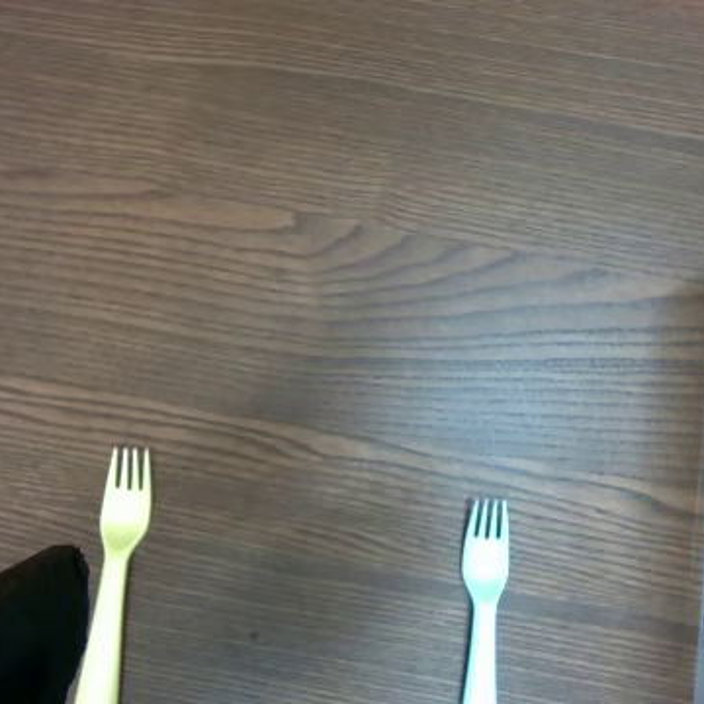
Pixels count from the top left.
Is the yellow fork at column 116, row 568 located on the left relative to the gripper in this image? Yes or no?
yes
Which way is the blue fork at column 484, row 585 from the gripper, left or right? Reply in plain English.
Right, as far as I can tell.
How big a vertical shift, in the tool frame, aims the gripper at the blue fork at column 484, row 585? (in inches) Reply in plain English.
Offset is 7.6 in down.
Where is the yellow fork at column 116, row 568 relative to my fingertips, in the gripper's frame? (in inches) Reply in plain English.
Shift 6.0 in left, 7.1 in down and 7.2 in forward.
